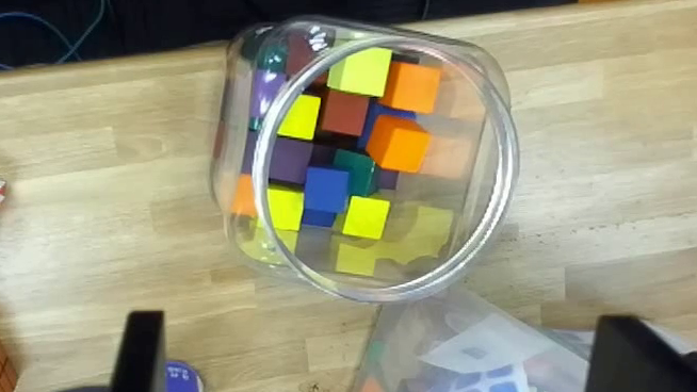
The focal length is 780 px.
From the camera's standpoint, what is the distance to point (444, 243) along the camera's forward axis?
45.2cm

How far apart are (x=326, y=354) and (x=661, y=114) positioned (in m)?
0.29

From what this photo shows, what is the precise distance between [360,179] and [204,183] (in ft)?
0.35

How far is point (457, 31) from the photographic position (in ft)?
1.78

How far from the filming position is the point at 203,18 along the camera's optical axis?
1217 millimetres

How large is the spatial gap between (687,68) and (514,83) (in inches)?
5.01

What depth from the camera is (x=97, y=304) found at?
1.701 ft

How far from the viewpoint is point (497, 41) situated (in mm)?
552

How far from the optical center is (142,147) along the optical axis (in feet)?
1.66

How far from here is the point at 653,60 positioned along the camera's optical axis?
0.58m

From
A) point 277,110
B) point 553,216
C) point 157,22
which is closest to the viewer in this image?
point 277,110

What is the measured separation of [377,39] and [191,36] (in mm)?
897

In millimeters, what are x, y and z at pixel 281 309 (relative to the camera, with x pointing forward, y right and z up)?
(550, -48, -81)

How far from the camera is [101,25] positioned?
1.18m

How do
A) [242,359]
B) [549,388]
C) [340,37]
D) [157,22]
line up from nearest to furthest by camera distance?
[340,37] < [549,388] < [242,359] < [157,22]

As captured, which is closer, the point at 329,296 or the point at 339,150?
the point at 339,150

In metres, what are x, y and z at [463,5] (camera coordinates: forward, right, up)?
(1.326, 0.179, 0.305)

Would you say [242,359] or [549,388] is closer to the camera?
[549,388]

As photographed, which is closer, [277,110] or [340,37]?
[277,110]

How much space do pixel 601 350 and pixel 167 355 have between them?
422 mm

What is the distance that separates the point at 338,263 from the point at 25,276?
0.22 m

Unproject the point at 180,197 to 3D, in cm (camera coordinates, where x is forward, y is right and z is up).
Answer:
(51.6, -11.3, -0.1)

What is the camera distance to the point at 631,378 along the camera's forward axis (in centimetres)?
15.1
